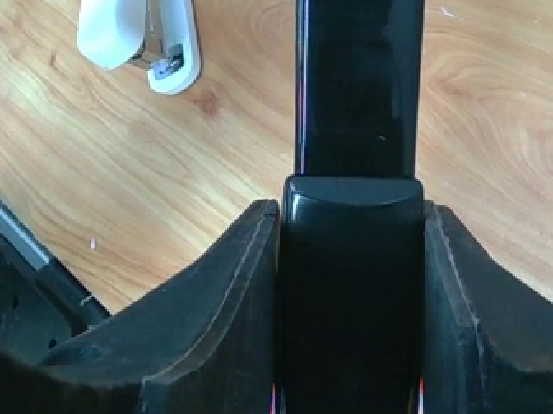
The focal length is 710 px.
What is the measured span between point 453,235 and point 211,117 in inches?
9.25

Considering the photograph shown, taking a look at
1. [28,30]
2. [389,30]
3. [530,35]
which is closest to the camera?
[389,30]

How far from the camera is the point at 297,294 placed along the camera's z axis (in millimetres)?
134

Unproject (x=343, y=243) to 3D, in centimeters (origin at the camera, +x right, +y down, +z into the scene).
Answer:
(1.3, 0.7, 13.1)

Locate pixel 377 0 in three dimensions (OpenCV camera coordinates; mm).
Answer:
(19, -39, 129)

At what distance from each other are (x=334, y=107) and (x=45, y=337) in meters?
0.289

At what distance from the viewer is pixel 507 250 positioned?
24.9 cm

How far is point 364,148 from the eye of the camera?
13.2cm

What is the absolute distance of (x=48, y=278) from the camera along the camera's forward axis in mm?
393

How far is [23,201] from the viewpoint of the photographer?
16.53 inches

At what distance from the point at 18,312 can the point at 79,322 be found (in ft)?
0.145

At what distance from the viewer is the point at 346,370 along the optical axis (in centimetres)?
13.5

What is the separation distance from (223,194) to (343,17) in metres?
0.207

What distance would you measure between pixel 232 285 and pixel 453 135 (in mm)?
183

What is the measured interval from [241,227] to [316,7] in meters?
0.043

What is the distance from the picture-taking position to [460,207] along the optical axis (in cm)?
26.1

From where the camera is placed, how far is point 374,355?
0.439 ft

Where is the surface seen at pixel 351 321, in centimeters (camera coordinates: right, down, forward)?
(1.4, 2.1, 13.3)

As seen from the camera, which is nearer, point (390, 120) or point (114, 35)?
point (390, 120)

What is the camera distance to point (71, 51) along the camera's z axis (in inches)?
16.33

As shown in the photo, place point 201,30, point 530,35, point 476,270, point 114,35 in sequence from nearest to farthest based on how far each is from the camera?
point 476,270 → point 530,35 → point 114,35 → point 201,30

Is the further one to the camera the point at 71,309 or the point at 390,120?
the point at 71,309

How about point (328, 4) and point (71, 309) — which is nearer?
point (328, 4)
